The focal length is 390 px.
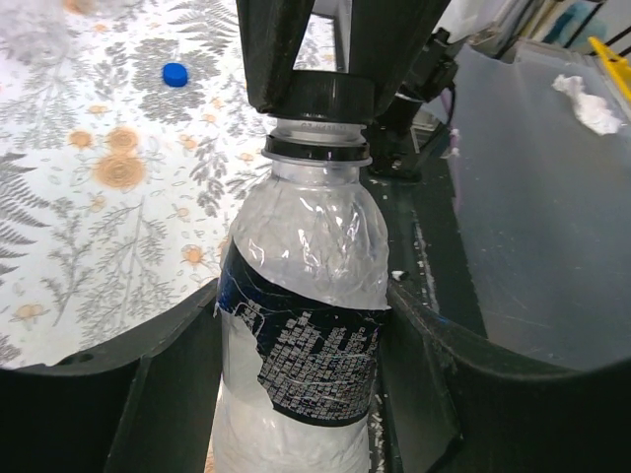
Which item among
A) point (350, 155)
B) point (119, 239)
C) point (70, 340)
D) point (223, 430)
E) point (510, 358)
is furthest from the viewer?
point (119, 239)

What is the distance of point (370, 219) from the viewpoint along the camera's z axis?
109mm

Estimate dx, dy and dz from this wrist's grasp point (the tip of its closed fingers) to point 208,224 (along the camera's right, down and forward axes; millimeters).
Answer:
(-94, -33, 224)

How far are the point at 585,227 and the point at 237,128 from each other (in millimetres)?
473

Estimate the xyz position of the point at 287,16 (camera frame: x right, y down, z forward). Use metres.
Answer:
(-0.004, -0.048, 0.082)

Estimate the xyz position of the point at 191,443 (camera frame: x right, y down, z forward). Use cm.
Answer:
(-3.0, 5.2, 9.8)

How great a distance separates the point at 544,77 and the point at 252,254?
0.808 metres

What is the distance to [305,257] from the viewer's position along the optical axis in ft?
0.330

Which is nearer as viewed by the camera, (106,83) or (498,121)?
(106,83)

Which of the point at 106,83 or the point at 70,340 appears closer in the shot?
the point at 70,340

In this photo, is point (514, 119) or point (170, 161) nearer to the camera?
point (170, 161)

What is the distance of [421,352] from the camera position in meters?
0.089

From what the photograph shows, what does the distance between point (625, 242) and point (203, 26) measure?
2.126 feet

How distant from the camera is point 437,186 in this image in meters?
0.480

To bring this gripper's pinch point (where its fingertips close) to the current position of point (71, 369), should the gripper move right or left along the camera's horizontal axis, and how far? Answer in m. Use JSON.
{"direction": "left", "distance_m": 0.037}

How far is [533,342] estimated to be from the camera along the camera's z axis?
1.306 feet

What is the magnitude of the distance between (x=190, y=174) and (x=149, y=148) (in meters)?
0.054

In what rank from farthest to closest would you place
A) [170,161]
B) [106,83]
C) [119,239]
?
1. [106,83]
2. [170,161]
3. [119,239]

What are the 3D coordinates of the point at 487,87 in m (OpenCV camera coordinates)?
(0.298, -0.253, 0.635)

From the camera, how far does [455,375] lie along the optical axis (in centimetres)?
6.9

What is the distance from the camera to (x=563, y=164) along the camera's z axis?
0.575 metres

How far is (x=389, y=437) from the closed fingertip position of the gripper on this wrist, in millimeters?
239

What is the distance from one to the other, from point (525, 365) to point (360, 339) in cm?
4.7

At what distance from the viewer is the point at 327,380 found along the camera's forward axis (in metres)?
0.110

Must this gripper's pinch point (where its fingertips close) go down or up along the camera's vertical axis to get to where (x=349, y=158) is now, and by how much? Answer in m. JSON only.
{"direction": "up", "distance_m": 0.040}

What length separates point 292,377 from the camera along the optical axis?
4.27 inches

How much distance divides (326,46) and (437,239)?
34.2 cm
